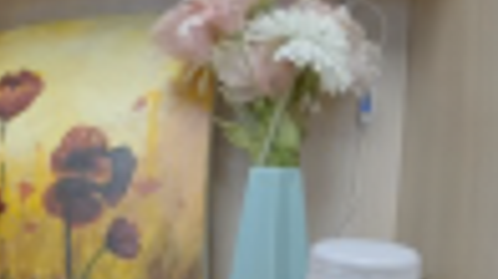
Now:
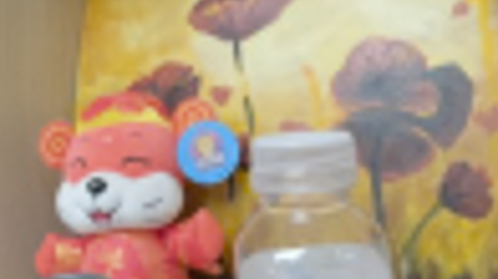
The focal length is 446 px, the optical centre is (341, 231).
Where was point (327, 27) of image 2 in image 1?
[55, 115]
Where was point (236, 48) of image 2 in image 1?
[3, 126]
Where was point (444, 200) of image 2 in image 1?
[108, 244]
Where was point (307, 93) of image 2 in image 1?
[36, 163]
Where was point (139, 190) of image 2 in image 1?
out of view
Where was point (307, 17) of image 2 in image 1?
[45, 107]
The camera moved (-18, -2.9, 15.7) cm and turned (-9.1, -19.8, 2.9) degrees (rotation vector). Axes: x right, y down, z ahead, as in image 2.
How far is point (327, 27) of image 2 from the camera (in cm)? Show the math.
Same point in image 1: (55, 115)
Lens distortion: too large to triangulate
Depth ≈ 36.1 cm
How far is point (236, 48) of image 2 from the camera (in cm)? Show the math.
Same point in image 1: (3, 126)
Lens distortion: too large to triangulate
Depth ≈ 37.8 cm
